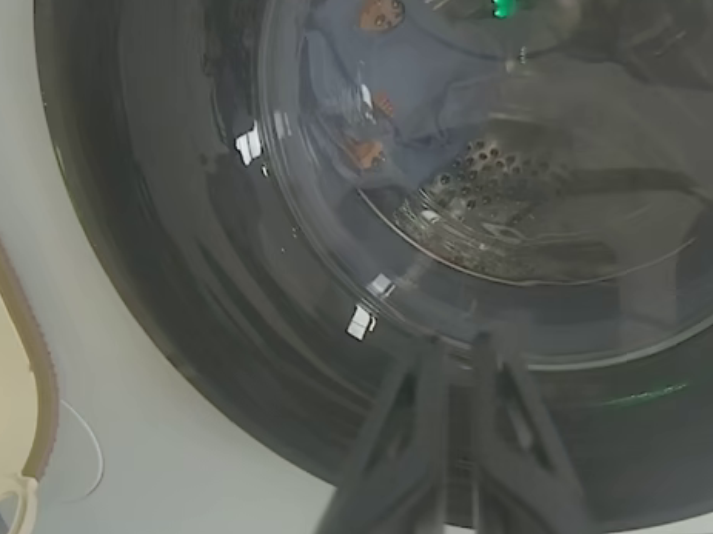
So how far away from us is point <459, 302> in this picture, in cm? No need to be exact. Answer in a sentence.
I'd estimate 44 centimeters.
Estimate the camera's range to point <99, 408>. Give it in cm. No need to be exact. Tell me briefly.
Estimated at 53 centimeters.
what is distance of point <16, 225> to the camera
Give it in cm. No need to be exact. Tell me briefly.
48 centimeters or so.
Distance of point <413, 288> from the lens, in cm? No need to be exact. Answer in a sentence.
The depth is 45 centimeters.
I'd like the distance from the camera to point <147, 254>. Give it in cm. No need to be exact. Answer in a sentence.
It's about 42 centimeters away.
I'd like the distance from the camera to point <173, 300>. Give it in cm. No need to be exact. Tell me briefly.
42 centimeters or so.
What's the spatial distance between point <16, 225> and point <413, 288>, in cm? No need to be exact. Tell me briefly.
About 24 centimeters, straight-line.
Estimate the camera's range to point <670, 233>. Give it in cm. No need to be exact. Tell me briefly.
About 39 centimeters.
